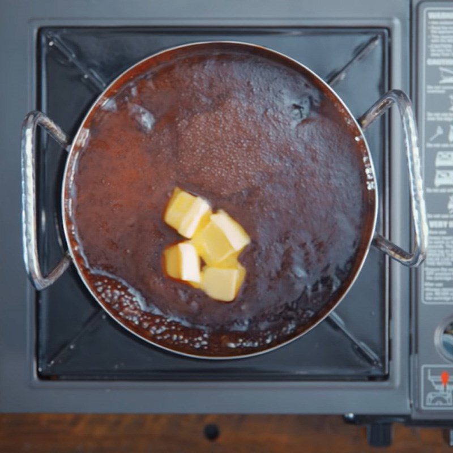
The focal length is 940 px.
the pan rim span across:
221 millimetres
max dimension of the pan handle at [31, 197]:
114 millimetres
